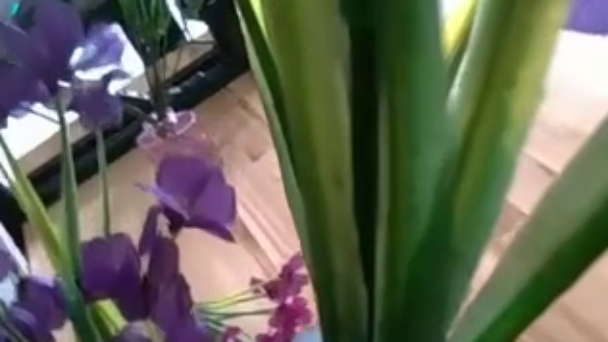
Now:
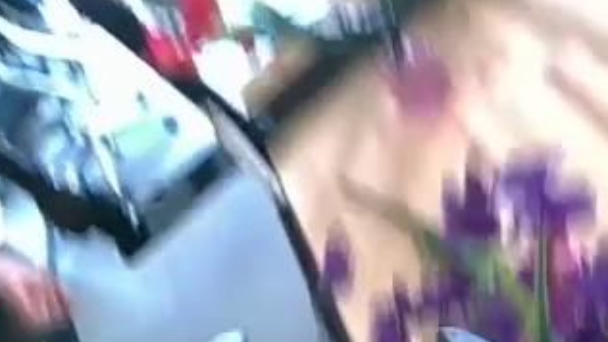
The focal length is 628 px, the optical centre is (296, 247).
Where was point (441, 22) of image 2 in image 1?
[224, 111]
